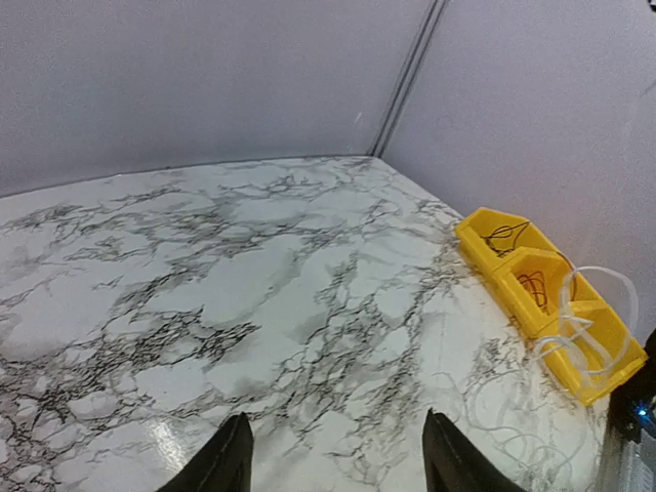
Prompt: Which object lies further away from the lens, the spot at pixel (x=336, y=29) or the spot at pixel (x=85, y=51)?
Response: The spot at pixel (x=336, y=29)

Prompt: Out of the spot at pixel (x=300, y=145) and the spot at pixel (x=519, y=384), which is closer in?
Response: The spot at pixel (x=519, y=384)

Prompt: What's the distance between the spot at pixel (x=336, y=29) and the spot at pixel (x=142, y=344) in cm?
Response: Approximately 60.5 cm

